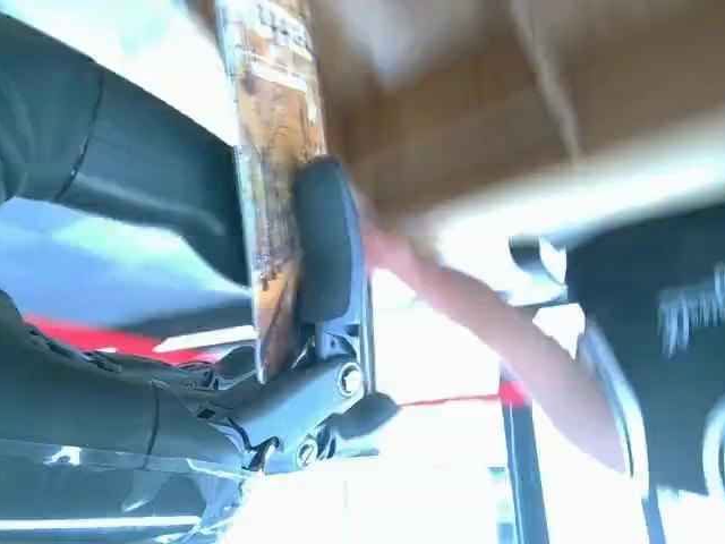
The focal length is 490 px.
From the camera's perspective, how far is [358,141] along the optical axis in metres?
0.22

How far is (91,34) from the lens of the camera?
0.794ft

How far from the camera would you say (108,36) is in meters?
0.24

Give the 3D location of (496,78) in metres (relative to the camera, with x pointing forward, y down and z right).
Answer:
(0.200, -0.077, 0.053)

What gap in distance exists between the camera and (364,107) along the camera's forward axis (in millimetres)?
227

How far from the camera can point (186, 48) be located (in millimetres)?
265

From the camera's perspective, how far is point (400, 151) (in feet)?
0.69

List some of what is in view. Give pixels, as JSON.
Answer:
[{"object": "card", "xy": [276, 136]}]

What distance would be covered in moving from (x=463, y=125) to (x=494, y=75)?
0.02 meters

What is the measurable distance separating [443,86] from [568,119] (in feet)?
0.17

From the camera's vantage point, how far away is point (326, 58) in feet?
0.75

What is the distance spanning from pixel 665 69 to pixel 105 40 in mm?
259

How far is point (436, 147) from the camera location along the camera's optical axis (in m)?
0.20

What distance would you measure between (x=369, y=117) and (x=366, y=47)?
0.03 metres

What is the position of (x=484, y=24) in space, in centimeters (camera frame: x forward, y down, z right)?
(21.0, -10.3, 5.0)
